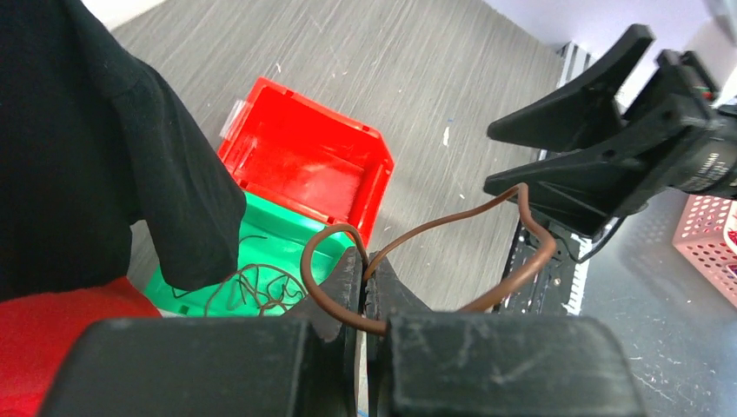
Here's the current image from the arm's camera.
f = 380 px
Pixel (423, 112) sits 53.8 cm from the camera.
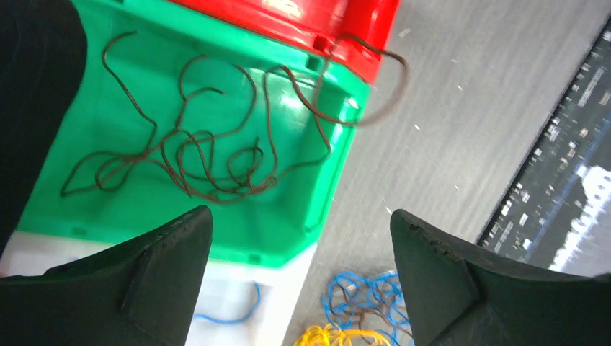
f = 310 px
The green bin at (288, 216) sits 23.4 cm from the camera.
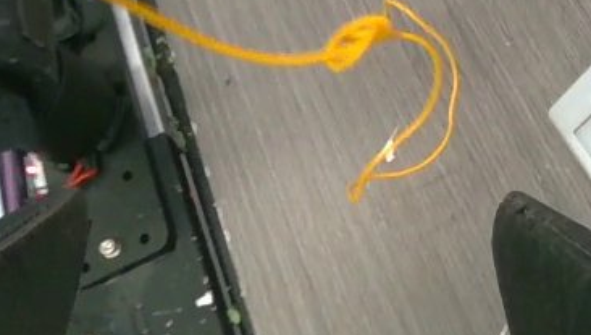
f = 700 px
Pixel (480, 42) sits 36.3 cm from the camera.
